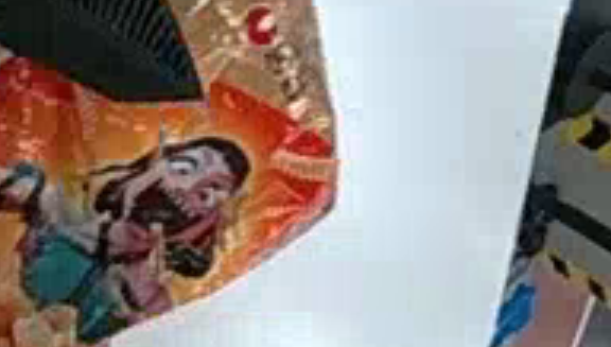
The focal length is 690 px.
Operator: Which is closer to where the photo was taken from, the surface at (x=580, y=1) or the surface at (x=542, y=339)?
Robot: the surface at (x=580, y=1)
Operator: How far is it from the surface at (x=580, y=1) over to the surface at (x=545, y=176)? Round it.
Robot: approx. 2 feet
Operator: Depth of the surface at (x=389, y=313) from the viewer? Round it.
Robot: approx. 2 feet
